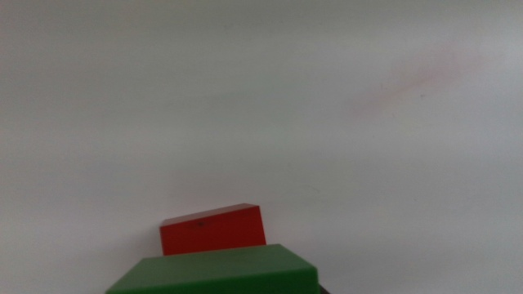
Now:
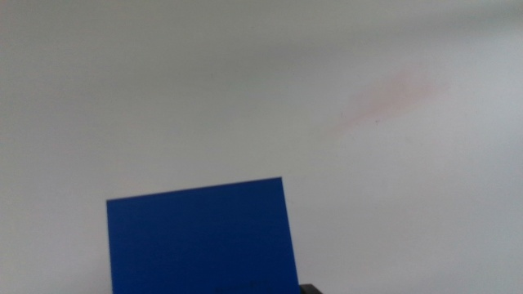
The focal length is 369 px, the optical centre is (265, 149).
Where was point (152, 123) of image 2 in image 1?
[125, 100]
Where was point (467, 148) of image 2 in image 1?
out of view
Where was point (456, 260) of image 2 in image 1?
[498, 276]
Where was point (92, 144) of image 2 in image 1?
[45, 126]
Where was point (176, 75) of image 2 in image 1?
[157, 36]
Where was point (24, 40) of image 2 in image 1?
out of view
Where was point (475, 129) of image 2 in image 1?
out of view
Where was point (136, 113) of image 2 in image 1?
[103, 87]
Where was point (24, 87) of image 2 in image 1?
out of view
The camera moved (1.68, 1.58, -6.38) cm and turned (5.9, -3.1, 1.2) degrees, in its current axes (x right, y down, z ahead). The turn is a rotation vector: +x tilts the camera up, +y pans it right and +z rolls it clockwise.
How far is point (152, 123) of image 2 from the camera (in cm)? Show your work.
Same point in image 1: (125, 100)
Lens distortion: small
Without the rotation = (125, 100) rotated by (-5.9, 3.1, -1.2) degrees = (148, 141)
Disparity in y = 141 − 123 = 18 px
Pixels from centre = 141 − 149 = -8 px
Depth = (focal length × move down − pixels from centre × move ahead) ÷ disparity = (369 × 1.58 − (-8) × (-6.38)) ÷ 18 = (583.02 − 51.04) ÷ 18 = 531.98 ÷ 18 = 29.6 cm
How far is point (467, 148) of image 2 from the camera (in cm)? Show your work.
Same point in image 1: out of view, so can't triangulate
Depth by eye ≈ 28.1 cm
